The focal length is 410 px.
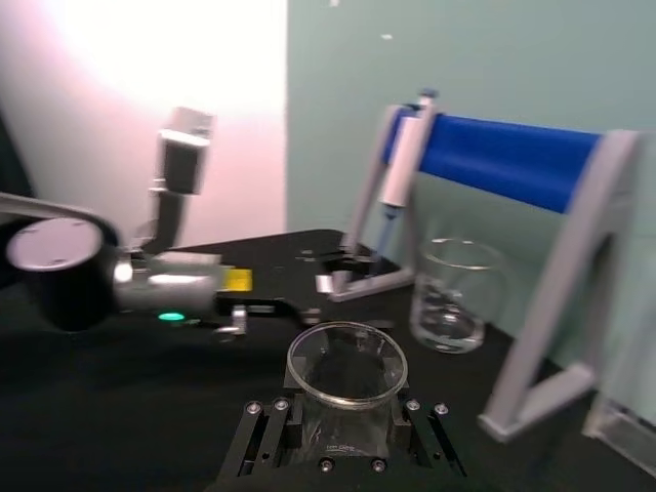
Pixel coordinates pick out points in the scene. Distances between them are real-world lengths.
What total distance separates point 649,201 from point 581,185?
109 mm

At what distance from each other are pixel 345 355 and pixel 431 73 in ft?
1.73

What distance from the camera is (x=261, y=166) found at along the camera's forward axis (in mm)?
1067

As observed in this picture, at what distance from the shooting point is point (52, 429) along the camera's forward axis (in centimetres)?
35.5

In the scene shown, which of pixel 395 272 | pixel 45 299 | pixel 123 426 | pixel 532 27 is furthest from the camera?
pixel 395 272

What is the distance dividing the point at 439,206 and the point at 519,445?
35.0 centimetres

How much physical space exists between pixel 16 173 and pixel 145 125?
0.915 ft

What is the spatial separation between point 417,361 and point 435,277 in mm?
101

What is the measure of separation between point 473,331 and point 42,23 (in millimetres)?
945

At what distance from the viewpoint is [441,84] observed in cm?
57.3

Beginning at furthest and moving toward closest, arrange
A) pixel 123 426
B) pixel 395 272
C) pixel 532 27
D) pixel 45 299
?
pixel 395 272, pixel 532 27, pixel 123 426, pixel 45 299

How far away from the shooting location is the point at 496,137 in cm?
39.7

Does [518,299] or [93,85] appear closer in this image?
[518,299]

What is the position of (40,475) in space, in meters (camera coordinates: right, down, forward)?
(-0.224, 0.180, 0.315)

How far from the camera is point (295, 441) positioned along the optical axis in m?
0.15

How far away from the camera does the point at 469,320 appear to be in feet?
1.56

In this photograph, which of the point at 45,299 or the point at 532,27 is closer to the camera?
the point at 45,299

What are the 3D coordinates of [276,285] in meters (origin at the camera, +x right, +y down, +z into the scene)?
(-0.042, 0.034, 0.349)

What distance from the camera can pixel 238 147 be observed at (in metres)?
1.02

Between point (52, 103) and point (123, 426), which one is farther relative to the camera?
point (52, 103)

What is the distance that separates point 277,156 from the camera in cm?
107.3

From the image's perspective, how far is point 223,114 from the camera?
3.198 feet

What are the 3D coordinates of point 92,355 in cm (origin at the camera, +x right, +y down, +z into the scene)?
(-26.2, 12.3, 45.1)
